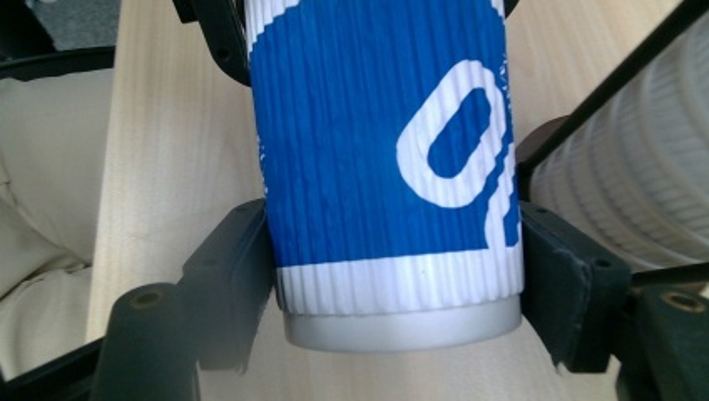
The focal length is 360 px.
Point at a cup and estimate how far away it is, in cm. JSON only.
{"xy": [380, 72], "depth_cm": 6.3}
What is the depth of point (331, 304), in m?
0.068
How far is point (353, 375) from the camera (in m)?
0.169
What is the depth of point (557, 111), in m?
0.216
